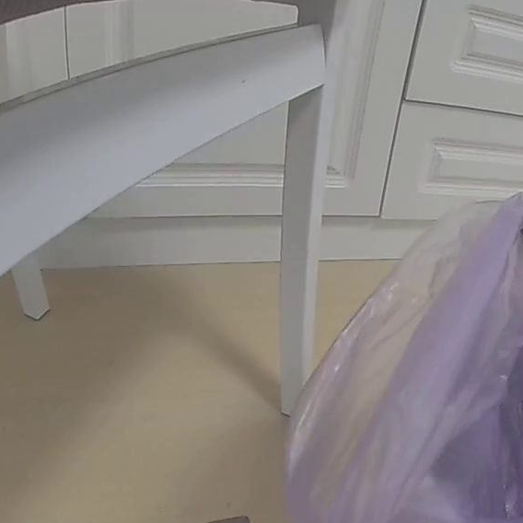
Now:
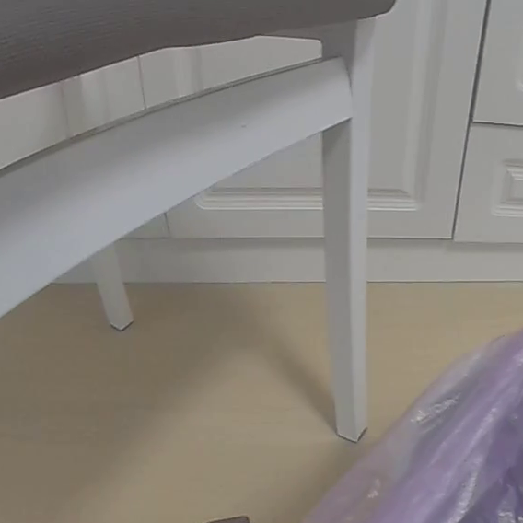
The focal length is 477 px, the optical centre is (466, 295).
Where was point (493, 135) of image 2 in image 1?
[424, 114]
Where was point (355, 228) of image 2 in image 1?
[315, 199]
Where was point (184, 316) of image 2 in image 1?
[105, 301]
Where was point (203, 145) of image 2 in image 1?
[209, 95]
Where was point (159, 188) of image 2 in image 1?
[172, 135]
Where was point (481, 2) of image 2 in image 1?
out of view
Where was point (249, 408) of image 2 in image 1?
[186, 392]
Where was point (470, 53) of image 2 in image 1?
[406, 33]
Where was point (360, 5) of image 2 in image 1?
out of view
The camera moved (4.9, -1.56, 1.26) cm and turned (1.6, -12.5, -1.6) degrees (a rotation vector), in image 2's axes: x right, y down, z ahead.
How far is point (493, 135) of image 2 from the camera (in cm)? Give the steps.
Same point in image 1: (424, 114)
Lens distortion: too large to triangulate
Depth ≈ 59.9 cm
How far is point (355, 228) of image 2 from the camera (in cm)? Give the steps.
Same point in image 1: (315, 199)
Lens distortion: too large to triangulate
Depth ≈ 34.5 cm
